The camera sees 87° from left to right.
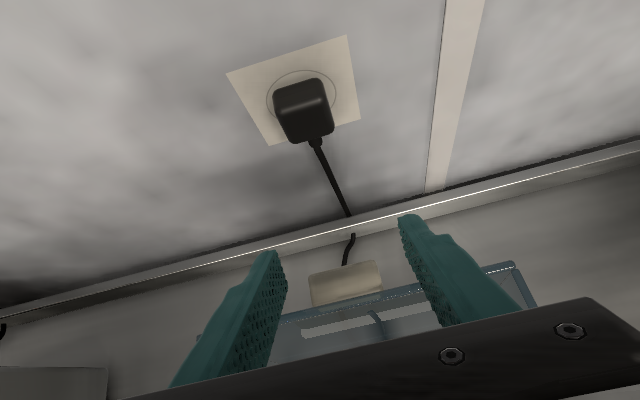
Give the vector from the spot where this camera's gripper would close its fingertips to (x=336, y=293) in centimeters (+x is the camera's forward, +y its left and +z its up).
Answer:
(-0.1, 0.2, -2.1)

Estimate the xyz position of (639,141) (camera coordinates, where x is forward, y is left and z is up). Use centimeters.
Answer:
(36.5, -34.6, 6.3)

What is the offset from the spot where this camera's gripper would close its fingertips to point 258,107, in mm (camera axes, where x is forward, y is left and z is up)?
(57, 55, 95)

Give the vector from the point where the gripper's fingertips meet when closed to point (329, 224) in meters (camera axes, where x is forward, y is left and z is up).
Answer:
(0.218, 0.000, 0.000)

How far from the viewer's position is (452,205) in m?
0.395

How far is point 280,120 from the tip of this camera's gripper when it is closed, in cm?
9.7

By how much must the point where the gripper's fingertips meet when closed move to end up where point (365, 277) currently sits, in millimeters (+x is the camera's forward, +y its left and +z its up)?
(-1, -13, -13)

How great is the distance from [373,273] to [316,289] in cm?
3.2

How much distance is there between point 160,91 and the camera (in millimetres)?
213

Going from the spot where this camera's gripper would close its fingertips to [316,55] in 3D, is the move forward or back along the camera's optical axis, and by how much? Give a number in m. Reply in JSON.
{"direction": "forward", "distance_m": 0.028}

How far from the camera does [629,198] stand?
37.9 cm

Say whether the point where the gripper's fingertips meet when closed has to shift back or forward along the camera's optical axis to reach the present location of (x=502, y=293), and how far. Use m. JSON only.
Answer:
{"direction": "back", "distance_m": 0.092}

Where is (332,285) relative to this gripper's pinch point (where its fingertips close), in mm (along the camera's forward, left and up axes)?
(1, 5, -18)

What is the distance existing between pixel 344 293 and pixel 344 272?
0.012 meters

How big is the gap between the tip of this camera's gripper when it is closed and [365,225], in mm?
220

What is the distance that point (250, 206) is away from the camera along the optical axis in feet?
1.177

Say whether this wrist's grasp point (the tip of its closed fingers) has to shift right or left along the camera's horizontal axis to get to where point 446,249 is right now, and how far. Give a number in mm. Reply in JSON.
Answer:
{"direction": "right", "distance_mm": 35}

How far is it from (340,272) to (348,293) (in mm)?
12

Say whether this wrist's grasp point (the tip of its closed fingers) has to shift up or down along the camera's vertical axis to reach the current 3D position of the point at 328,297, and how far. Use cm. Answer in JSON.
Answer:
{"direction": "down", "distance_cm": 2.4}

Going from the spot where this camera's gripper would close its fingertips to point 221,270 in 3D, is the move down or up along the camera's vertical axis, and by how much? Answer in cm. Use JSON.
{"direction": "down", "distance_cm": 6.3}
